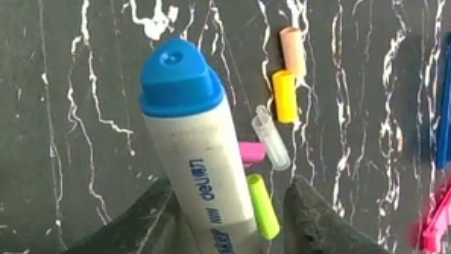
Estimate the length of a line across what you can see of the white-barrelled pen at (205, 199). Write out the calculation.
Physical span ≈ 1.3 cm
Endpoints: (182, 207), (247, 187)
Apparent span = √((247 − 182)² + (207 − 187)²) = 68 px
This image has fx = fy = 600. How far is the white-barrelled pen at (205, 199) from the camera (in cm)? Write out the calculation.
Distance = focal length × physical span / apparent span = 600 × 1.3 / 68 = 11.5 cm
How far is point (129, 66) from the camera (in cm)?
26.8
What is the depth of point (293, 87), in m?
0.366
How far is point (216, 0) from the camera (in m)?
0.314
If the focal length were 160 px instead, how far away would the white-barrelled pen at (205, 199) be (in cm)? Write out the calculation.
Distance = focal length × physical span / apparent span = 160 × 1.3 / 68 = 3.1 cm
